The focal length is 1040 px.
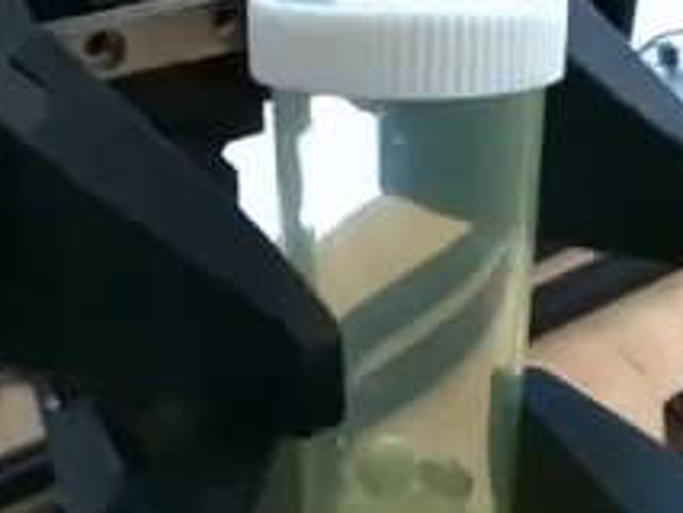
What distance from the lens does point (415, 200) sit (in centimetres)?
8.7

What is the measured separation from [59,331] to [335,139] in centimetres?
3.4

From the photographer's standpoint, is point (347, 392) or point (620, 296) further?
point (620, 296)

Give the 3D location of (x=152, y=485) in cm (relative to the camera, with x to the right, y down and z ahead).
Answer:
(-1.4, 1.7, 7.8)

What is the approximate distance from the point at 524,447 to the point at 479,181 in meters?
0.025

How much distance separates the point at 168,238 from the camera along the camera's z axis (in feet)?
0.295

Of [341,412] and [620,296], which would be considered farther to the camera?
[620,296]

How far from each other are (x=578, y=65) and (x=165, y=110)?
55mm

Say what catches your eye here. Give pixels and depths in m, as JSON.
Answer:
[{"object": "white-capped vial", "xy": [402, 351], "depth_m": 0.092}]

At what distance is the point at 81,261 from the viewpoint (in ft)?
0.311

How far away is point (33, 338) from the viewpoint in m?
0.102

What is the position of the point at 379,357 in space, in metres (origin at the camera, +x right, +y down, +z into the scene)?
(0.003, 0.009, 0.092)

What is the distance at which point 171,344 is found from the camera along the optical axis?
0.094m

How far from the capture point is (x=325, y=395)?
0.089 m

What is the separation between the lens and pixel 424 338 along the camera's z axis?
3.59 inches

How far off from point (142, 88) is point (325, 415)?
0.059 m

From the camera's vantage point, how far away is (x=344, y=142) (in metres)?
0.087
